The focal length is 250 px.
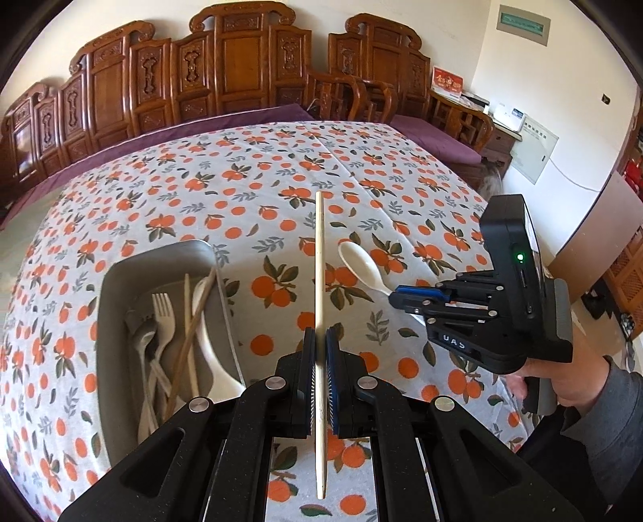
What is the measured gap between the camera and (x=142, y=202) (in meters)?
0.323

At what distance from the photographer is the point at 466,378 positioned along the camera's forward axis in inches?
8.17

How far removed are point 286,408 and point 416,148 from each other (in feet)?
2.249

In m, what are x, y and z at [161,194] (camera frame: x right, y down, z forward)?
(-0.270, -0.133, 0.339)

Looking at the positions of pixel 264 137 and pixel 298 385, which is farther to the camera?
pixel 264 137

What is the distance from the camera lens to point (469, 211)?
0.405 meters

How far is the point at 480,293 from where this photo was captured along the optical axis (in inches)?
7.73

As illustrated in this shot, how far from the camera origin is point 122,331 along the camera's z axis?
18.1cm

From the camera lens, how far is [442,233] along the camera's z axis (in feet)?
1.140

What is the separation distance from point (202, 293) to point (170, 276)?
5.8cm

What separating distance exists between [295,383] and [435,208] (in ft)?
1.318

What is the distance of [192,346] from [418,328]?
0.726 feet

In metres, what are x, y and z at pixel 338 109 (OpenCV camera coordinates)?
(0.068, -0.623, 0.793)

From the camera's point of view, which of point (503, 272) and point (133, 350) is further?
point (133, 350)

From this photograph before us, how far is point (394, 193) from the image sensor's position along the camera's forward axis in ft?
1.305

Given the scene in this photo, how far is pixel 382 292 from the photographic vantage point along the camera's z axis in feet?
0.864

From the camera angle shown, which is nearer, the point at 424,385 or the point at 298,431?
the point at 298,431

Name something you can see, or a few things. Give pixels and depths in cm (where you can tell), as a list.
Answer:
- grey metal tray [107, 345]
- spoon [358, 261]: 26.6 cm
- pale wooden chopstick [320, 257]
